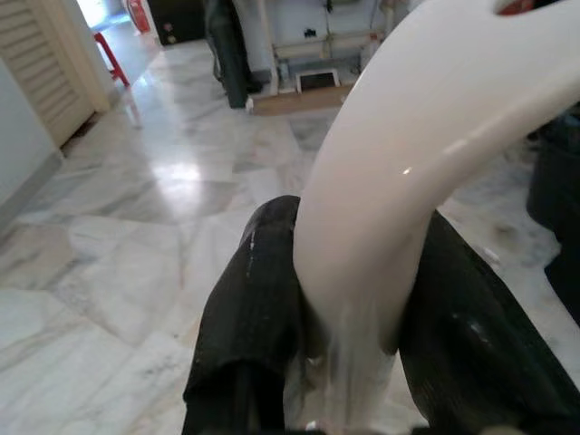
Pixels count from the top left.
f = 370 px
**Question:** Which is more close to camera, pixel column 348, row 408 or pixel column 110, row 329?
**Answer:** Pixel column 348, row 408.

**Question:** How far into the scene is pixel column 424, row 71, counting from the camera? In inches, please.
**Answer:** 2.8 inches.

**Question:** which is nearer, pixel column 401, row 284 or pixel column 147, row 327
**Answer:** Pixel column 401, row 284.

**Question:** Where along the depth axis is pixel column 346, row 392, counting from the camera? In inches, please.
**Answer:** 3.2 inches.

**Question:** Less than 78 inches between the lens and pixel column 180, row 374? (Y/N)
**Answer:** Y.

